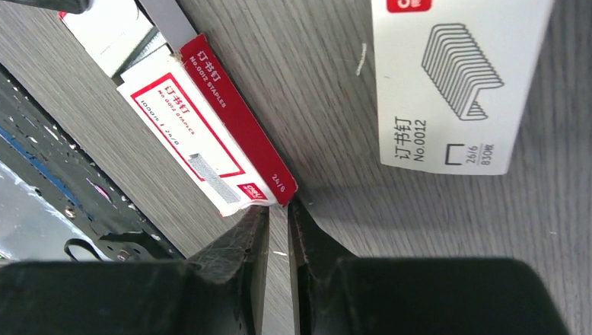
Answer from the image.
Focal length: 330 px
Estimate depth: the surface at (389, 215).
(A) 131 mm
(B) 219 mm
(A) 131 mm
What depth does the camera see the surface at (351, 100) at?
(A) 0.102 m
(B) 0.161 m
(A) 0.102 m
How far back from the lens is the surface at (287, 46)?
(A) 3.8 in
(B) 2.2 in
(A) 3.8 in
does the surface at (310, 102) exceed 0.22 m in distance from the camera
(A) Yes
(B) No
(B) No
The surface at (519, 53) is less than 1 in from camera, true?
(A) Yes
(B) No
(B) No
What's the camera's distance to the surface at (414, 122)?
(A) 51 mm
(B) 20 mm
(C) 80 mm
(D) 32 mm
(C) 80 mm
